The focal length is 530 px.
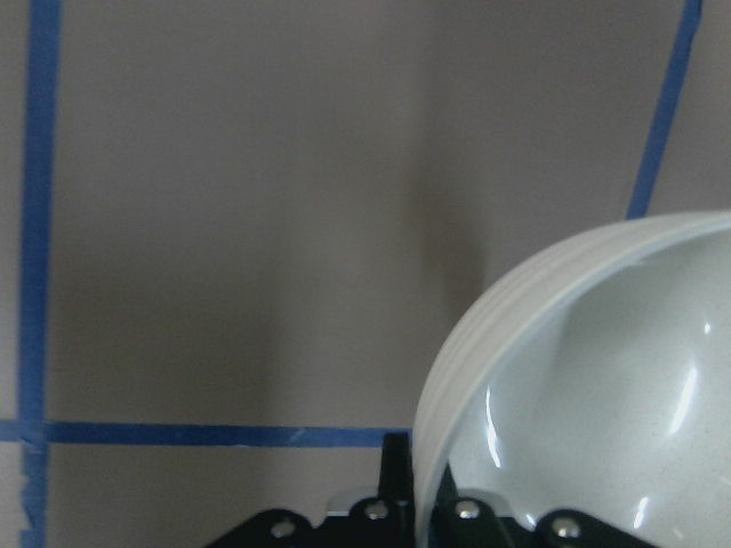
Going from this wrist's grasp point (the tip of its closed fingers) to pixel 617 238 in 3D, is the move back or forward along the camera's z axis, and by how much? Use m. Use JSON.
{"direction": "back", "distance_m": 0.022}

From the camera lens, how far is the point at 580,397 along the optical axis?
0.196m

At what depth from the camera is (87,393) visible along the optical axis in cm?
21.3

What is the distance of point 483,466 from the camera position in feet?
0.617

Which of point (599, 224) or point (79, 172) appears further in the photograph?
point (599, 224)

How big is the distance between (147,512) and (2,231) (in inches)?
5.15

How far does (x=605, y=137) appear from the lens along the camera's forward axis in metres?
0.228

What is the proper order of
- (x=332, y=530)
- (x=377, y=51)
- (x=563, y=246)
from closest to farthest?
(x=332, y=530) < (x=563, y=246) < (x=377, y=51)

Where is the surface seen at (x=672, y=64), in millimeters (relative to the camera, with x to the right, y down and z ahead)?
(130, -91, 225)

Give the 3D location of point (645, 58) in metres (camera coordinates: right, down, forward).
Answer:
(0.117, -0.092, 0.222)

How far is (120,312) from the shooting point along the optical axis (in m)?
0.207

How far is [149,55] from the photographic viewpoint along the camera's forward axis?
18.7 centimetres

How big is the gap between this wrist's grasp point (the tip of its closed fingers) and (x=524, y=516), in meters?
0.060

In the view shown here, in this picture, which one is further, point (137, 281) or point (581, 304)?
point (137, 281)

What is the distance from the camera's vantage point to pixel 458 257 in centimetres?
22.9

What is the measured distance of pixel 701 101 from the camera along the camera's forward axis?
0.232 m

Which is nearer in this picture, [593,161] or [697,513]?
[697,513]

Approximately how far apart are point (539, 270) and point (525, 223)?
95 mm

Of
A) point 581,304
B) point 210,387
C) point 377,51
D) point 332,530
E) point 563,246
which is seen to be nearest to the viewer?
point 332,530

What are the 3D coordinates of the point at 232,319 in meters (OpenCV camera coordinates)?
(-0.056, 0.018, 0.217)

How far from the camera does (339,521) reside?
0.114 m

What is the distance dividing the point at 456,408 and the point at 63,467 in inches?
7.12

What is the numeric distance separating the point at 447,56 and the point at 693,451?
0.172 metres

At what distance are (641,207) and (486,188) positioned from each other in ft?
0.249

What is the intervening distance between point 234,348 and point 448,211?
106mm

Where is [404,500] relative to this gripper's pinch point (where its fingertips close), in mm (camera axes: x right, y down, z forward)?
(-4, -6, -39)

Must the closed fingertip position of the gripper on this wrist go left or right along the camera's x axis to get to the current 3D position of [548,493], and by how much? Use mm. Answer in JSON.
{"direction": "right", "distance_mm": 54}
